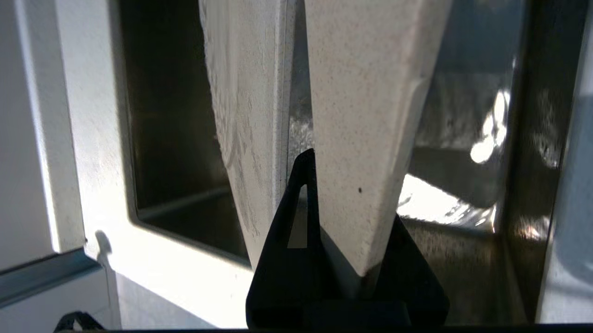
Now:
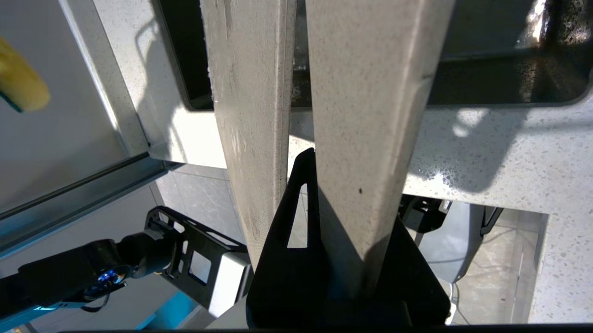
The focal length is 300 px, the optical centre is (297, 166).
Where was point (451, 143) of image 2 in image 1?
out of view
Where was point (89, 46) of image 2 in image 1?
[46, 136]
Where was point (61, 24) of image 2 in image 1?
[22, 111]
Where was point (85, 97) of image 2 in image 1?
[25, 185]
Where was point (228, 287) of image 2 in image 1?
out of view
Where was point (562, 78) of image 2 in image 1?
[511, 297]
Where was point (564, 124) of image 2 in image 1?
out of view
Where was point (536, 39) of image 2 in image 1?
[491, 223]
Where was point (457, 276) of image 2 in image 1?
out of view
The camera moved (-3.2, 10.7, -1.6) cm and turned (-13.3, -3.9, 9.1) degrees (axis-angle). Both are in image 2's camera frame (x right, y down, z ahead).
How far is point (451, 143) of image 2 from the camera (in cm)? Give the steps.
Match in image 1: out of view, so can't triangulate
Estimated depth: about 29.1 cm
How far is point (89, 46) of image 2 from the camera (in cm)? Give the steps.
Match in image 1: (46, 136)
Lens distortion: small
Corrected for the turn = (46, 136) rotated by (13.3, 3.9, -9.1) degrees = (64, 105)
Shift in y = 105 - 46 = 59 px
Pixels from centre = 105 - 166 = -61 px
Depth = (focal length * move down - pixels from centre * move ahead) / shift = (300 * 10.7 - (-61) * (-1.6)) / 59 = (3210 - 97.6) / 59 = 3112.4 / 59 = 52.8 cm
